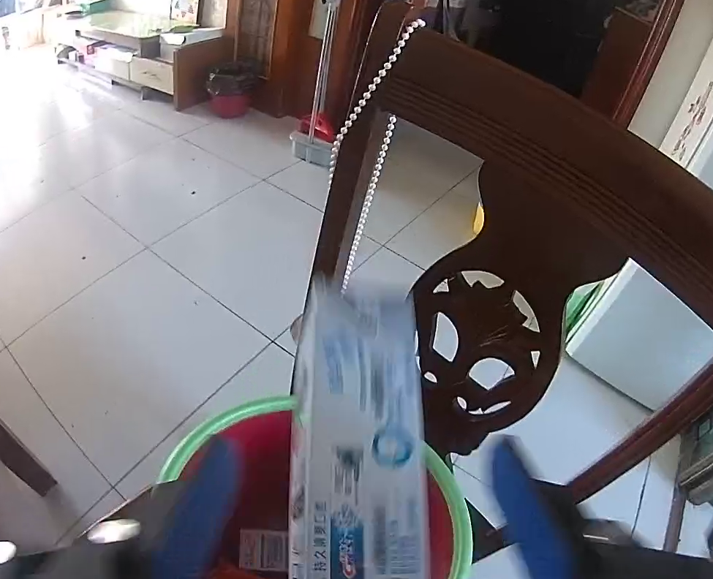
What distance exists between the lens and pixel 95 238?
1.41 meters

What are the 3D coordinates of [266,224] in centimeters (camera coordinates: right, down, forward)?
(-32.4, -23.9, 159.6)

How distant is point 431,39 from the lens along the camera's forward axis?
0.33 meters

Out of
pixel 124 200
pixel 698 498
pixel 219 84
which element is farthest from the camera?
pixel 219 84

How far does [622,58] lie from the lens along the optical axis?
75.13 inches

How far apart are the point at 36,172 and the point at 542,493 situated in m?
2.28

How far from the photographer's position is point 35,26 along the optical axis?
289.1 cm

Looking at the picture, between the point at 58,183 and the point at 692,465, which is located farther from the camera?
the point at 58,183

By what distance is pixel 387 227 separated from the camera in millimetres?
1704

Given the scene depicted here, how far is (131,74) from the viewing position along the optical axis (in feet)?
7.27

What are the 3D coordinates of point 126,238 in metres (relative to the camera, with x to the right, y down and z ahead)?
(-0.805, -0.192, 1.432)

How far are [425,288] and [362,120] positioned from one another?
0.17m

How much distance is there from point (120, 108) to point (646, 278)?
2.61 m

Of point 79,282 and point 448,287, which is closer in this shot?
point 448,287

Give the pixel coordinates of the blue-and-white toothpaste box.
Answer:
[357,509]

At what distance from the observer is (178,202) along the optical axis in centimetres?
161.6

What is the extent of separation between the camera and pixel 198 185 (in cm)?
170.8

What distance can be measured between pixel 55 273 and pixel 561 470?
1692 mm
